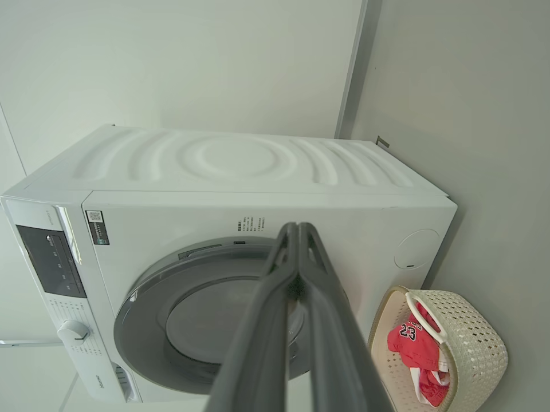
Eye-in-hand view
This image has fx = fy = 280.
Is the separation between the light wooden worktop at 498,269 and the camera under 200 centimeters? light wooden worktop not found
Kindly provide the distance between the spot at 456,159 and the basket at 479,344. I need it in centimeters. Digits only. 38.7
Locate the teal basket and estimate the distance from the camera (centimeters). not in the image
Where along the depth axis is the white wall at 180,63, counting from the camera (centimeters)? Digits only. 90.3
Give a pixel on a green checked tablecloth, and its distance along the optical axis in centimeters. not found
